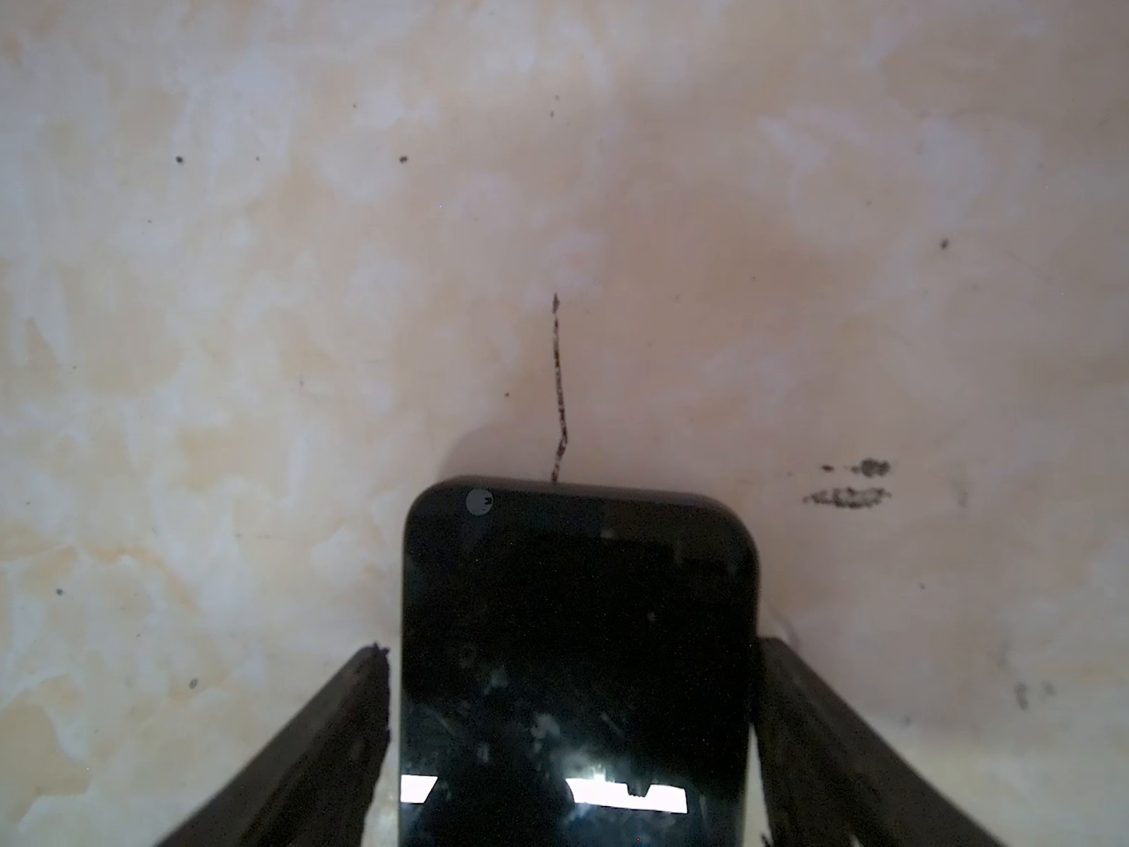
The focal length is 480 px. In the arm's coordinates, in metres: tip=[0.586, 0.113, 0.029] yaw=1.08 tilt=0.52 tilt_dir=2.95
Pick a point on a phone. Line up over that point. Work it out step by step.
Phone: at (575, 697)
Where the gripper would land: (563, 684)
Offset right in the image: about 0.002 m
Offset up in the image: about -0.001 m
Image right, in the arm's axes = (cos(yaw), sin(yaw)) = (cos(1.08), sin(1.08)) = (0.471, 0.882)
Image up, in the arm's axes = (-sin(yaw), cos(yaw)) = (-0.882, 0.471)
Move = offset right * image right + offset up * image up = 0.002 * (0.471, 0.882) + (-0.001) * (-0.882, 0.471) = (0.002, 0.001) m
Goal = tip + move = (0.586, 0.113) + (0.002, 0.001) = (0.588, 0.114) m
Length of the move = sqrt(0.002^2 + 0.001^2) = 0.002 m
Lined up to begin with (within 0.02 m)? 0.002 < 0.02, so yes
